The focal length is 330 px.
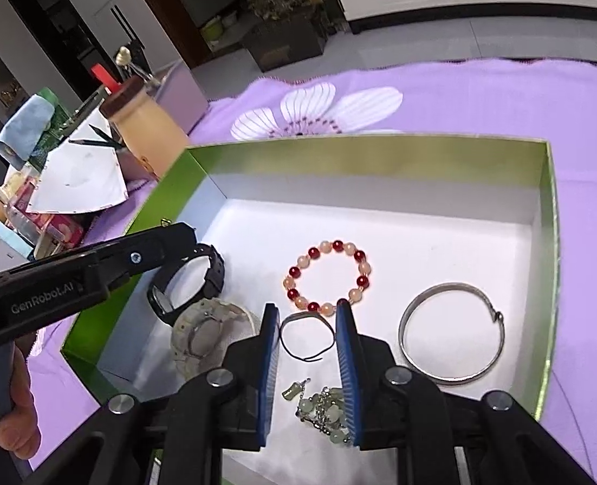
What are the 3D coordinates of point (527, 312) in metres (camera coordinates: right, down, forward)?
(0.122, 0.039, 0.145)

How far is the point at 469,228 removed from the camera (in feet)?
0.651

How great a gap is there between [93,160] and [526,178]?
0.511m

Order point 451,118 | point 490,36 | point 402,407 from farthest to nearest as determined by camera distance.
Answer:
point 490,36
point 451,118
point 402,407

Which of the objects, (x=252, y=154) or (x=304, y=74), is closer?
(x=252, y=154)

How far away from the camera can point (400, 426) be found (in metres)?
0.065

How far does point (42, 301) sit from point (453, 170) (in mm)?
205

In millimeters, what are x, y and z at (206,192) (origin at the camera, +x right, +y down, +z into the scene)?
(-86, -46, 300)

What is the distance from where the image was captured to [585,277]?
145mm

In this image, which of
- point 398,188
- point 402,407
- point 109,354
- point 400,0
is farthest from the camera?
point 400,0

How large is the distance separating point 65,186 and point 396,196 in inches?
17.40

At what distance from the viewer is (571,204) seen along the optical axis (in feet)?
0.567

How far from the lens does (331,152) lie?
20.5cm

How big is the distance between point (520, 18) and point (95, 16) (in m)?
3.101

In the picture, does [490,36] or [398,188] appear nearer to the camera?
[398,188]

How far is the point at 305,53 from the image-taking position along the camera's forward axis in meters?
1.507

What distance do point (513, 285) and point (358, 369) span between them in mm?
137

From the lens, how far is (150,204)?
253 mm

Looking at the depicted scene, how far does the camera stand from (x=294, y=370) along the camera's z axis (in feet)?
0.645

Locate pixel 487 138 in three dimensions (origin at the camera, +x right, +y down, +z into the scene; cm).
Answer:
(9.6, -5.2, 14.4)

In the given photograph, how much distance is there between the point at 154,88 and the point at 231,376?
18.26 inches

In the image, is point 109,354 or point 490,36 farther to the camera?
point 490,36

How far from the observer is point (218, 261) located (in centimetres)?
26.1
